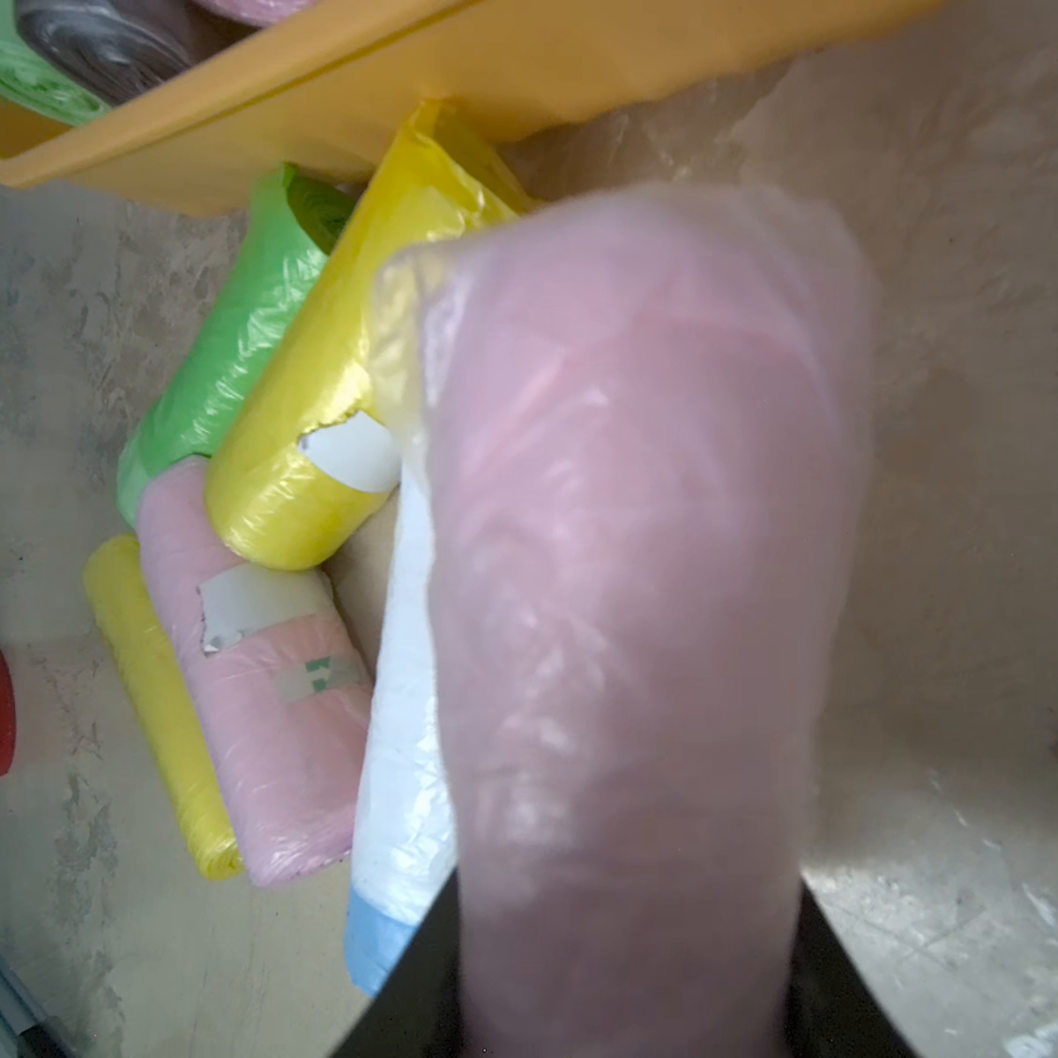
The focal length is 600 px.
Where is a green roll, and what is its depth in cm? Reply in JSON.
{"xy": [302, 211], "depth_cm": 17.9}
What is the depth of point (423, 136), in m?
0.13
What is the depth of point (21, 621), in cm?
41.8
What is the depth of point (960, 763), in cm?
12.5
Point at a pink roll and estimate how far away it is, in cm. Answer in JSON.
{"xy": [272, 666], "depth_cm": 18.5}
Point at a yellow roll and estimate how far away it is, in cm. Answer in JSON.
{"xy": [126, 619], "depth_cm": 23.1}
